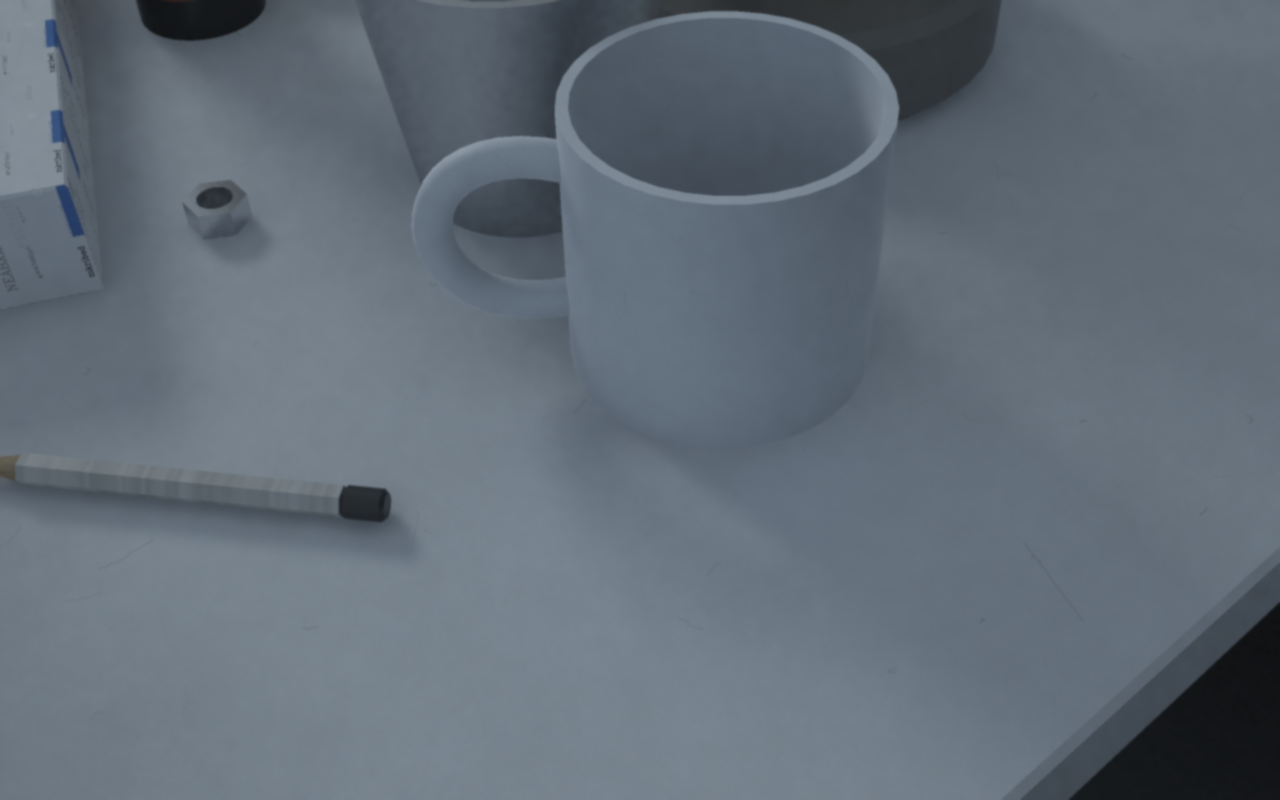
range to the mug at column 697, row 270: 0.333 m
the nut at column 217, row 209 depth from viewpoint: 0.430 m
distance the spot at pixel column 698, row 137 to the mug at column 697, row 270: 0.077 m
